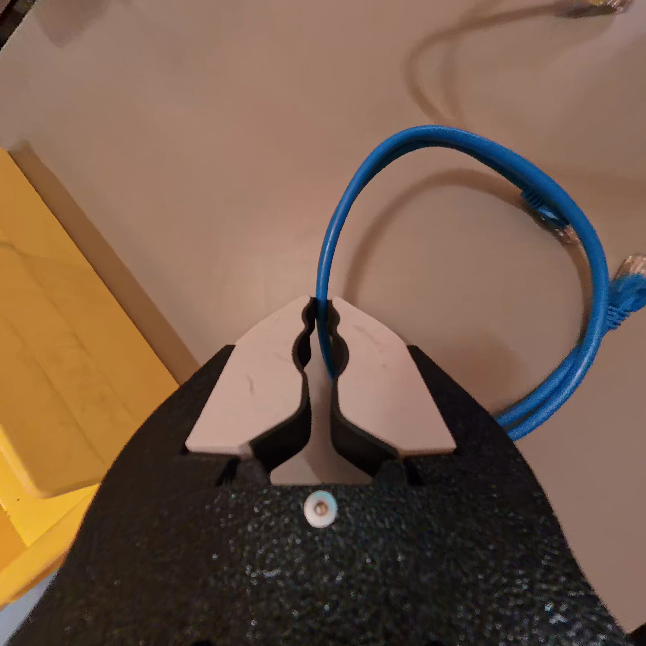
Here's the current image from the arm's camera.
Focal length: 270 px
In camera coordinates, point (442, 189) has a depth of 16.4 centimeters.
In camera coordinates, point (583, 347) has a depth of 14.2 centimeters.
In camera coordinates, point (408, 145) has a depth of 13.5 centimeters.
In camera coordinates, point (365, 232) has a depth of 17.2 centimeters.
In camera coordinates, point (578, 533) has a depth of 15.0 centimeters.
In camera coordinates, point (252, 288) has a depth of 18.5 centimeters.
